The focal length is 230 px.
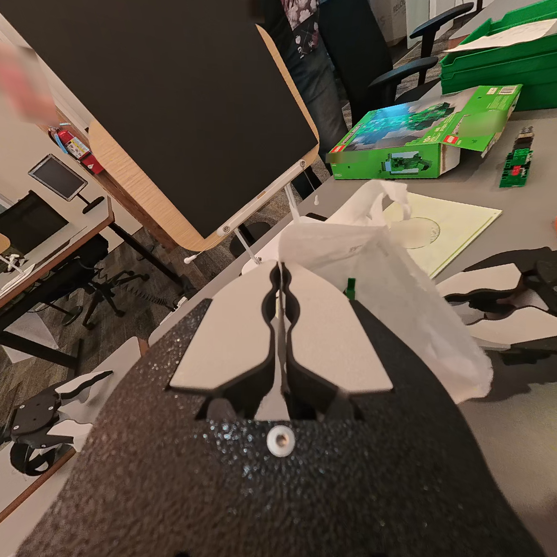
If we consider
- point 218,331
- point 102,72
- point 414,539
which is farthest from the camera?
point 102,72

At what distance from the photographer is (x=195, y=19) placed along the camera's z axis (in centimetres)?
33.8

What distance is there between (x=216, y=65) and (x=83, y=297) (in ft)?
10.73

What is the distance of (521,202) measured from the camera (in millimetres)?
382

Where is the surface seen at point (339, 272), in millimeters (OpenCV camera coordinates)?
(37, -3, 141)

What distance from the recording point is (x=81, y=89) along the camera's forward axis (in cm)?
30.5

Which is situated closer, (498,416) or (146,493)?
(146,493)

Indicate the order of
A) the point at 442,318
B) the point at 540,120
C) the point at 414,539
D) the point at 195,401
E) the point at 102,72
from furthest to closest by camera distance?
the point at 540,120 → the point at 102,72 → the point at 442,318 → the point at 195,401 → the point at 414,539

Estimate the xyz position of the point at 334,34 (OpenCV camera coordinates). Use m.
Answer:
(0.243, -1.049, 1.005)

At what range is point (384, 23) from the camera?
312.0 cm

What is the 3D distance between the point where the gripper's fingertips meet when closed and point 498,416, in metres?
0.29

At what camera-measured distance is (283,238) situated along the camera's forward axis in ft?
0.39

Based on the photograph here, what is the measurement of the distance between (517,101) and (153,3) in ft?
2.34

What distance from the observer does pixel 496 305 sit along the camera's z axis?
9.56 inches

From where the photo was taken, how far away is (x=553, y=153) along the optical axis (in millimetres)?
413

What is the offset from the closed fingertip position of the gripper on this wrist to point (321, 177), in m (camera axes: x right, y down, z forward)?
(0.357, -0.827, 1.783)

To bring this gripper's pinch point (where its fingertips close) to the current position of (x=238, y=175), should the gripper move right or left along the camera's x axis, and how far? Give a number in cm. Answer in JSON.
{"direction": "left", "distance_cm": 6.9}

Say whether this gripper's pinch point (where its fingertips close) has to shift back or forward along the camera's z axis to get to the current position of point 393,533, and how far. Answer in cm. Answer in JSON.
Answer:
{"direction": "back", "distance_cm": 10.6}

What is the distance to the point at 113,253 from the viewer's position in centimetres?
325.6

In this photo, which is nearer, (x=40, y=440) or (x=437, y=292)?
(x=437, y=292)

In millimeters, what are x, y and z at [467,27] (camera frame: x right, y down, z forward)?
(581, -772, 718)

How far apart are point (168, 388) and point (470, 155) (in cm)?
68.4

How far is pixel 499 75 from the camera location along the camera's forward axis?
49.4cm

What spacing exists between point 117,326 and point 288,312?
235.8 cm

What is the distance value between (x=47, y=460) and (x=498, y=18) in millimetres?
1514

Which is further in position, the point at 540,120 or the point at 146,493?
the point at 540,120

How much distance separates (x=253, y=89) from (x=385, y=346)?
1.522 feet
